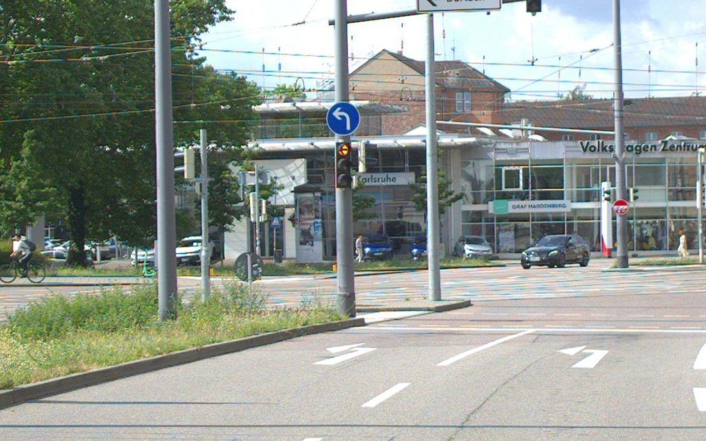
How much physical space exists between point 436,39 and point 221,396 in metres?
20.0

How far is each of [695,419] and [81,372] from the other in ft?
20.9

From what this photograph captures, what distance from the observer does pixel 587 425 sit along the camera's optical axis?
17.1m

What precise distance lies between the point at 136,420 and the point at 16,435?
1.45 m

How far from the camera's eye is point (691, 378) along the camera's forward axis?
22.7 metres

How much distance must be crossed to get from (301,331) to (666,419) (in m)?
13.1

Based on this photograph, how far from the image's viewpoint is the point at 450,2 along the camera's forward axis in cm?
3838

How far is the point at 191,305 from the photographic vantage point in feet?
107

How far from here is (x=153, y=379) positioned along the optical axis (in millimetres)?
21770

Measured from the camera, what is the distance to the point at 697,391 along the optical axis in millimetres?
20794

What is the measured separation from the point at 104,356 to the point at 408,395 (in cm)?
444

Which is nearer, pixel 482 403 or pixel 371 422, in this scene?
pixel 371 422

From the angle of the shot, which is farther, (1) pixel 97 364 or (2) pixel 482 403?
(1) pixel 97 364

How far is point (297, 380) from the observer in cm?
2196

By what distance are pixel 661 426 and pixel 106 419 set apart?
438 centimetres

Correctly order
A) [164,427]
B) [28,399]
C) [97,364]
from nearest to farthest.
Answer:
1. [164,427]
2. [28,399]
3. [97,364]

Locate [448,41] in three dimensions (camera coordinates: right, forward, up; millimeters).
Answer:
(1998, 45949, 3736)

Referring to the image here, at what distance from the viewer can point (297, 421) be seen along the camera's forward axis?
17.1 m

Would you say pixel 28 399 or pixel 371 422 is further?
pixel 28 399

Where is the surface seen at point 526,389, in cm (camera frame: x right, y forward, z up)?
(168, 2103, -162)

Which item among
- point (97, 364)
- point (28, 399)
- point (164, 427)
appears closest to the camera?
point (164, 427)

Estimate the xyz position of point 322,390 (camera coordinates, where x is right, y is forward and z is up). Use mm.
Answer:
(-281, 20378, -1578)

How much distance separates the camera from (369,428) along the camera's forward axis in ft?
54.5
